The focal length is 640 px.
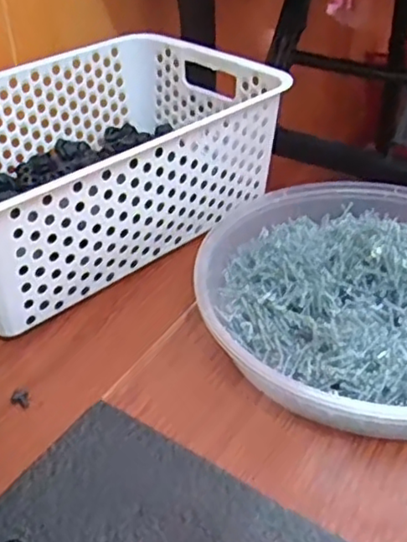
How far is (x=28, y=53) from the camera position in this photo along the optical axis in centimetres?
62.4

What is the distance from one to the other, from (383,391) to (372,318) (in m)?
0.061

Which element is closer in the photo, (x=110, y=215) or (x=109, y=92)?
(x=110, y=215)

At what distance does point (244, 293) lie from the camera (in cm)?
45.2

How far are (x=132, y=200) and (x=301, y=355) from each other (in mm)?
153

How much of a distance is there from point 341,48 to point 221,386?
1.146 metres

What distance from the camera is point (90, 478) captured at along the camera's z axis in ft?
1.127

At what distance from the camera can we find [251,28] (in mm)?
1205

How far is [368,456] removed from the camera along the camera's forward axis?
36.9 cm

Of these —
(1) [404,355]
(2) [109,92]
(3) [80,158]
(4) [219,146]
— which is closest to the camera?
(1) [404,355]

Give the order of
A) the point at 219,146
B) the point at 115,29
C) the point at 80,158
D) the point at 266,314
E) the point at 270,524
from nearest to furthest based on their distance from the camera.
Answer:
the point at 270,524 < the point at 266,314 < the point at 219,146 < the point at 80,158 < the point at 115,29

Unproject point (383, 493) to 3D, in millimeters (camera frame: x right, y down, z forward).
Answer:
(95, 117, 354)

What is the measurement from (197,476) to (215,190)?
23.6cm

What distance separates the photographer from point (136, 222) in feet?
1.493

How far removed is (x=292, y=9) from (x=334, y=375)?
465 mm

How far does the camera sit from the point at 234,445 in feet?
1.230

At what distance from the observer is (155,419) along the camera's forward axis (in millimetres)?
388

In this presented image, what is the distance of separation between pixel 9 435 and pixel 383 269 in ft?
0.859

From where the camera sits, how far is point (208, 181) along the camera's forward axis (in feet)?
1.618

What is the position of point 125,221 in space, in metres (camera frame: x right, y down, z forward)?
(-0.055, -0.035, 0.446)

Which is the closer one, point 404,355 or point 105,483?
point 105,483

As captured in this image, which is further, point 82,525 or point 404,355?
point 404,355

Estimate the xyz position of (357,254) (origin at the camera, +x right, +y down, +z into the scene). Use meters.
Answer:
(0.104, -0.012, 0.444)
